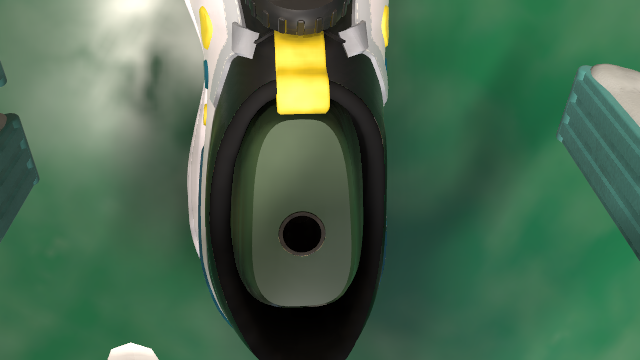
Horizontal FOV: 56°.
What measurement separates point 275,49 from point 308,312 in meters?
0.083

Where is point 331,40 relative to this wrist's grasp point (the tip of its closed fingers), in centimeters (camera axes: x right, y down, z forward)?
(0.8, -1.4, 0.6)

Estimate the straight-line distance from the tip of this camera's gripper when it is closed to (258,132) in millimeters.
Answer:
17

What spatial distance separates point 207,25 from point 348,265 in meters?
0.075

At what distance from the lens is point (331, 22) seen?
0.131 meters

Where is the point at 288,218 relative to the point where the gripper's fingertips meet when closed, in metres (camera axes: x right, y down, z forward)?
(-0.002, 0.027, 0.016)

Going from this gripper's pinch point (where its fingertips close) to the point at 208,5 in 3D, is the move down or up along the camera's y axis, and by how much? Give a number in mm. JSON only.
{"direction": "up", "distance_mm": 29}

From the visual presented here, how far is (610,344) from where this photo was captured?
28.7 cm

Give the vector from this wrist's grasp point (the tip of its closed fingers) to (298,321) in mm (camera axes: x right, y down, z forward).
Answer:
(-1, 59, 42)

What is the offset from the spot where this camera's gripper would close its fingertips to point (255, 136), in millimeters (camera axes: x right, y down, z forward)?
(-10, 7, 14)

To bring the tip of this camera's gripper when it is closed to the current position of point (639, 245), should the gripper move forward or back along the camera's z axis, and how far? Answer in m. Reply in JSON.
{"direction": "back", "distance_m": 0.025}

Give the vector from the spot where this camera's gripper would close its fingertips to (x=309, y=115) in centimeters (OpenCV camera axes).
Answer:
(0.3, 0.3, 0.9)

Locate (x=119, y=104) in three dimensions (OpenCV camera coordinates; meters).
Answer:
(-0.080, -0.030, 0.238)

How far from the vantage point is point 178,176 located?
0.812ft

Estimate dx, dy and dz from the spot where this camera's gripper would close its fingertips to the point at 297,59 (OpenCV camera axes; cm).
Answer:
(0.0, -0.9, 0.0)

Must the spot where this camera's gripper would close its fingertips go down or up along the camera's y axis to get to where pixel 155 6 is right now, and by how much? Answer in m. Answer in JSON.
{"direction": "up", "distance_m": 0.049}

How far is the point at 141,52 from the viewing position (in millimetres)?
234

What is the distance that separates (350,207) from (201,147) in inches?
3.25

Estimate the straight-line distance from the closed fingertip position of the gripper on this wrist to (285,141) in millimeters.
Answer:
13

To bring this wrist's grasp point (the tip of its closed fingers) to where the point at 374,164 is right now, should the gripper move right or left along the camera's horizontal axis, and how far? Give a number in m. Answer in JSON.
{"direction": "right", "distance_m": 0.020}
